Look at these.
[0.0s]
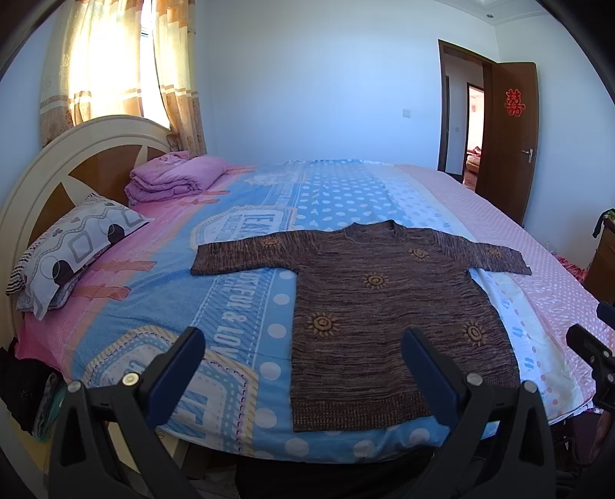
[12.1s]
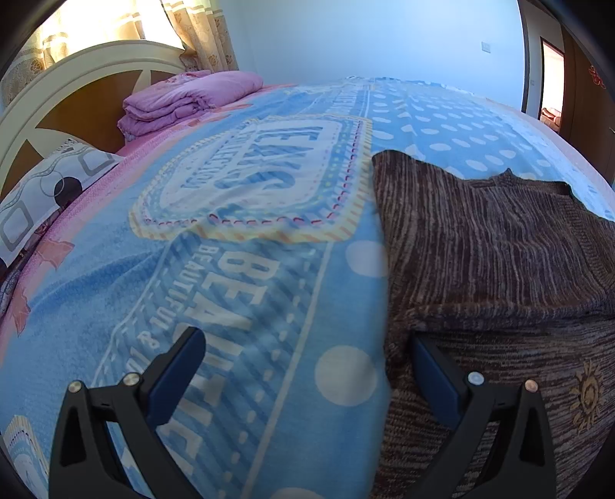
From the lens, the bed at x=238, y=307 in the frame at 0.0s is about 410 millimeters away.
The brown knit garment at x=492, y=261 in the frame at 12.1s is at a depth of 114 millimeters.
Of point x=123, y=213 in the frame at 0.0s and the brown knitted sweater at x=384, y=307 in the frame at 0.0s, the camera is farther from point x=123, y=213 in the frame at 0.0s.
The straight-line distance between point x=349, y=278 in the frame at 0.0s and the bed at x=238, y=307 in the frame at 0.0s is 222 millimeters.
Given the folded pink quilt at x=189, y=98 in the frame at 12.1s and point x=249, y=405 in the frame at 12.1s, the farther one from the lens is the folded pink quilt at x=189, y=98 in the frame at 12.1s.
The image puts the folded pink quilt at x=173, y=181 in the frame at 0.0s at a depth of 1001 millimeters.
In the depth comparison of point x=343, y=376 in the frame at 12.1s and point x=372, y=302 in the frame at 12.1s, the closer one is point x=343, y=376 in the frame at 12.1s.
